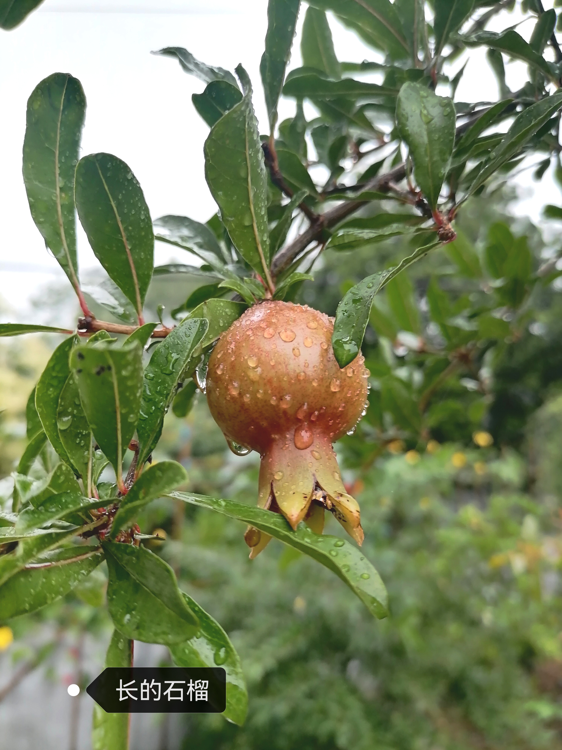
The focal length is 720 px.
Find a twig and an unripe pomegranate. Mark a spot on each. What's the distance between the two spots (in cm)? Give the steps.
Twig: pixel (115, 328), depth ≈ 19.6 cm
Unripe pomegranate: pixel (289, 411), depth ≈ 18.0 cm
Gap across the image ≈ 5.2 cm
Depth gap = 19.6 - 18.0 = 1.6 cm
Total distance = sqrt(gap across the image^2 + depth gap^2) = sqrt(5.2^2 + 1.6^2) = 5.4 cm
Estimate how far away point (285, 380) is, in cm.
17.7
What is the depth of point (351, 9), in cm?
23.5
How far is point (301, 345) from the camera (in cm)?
18.0
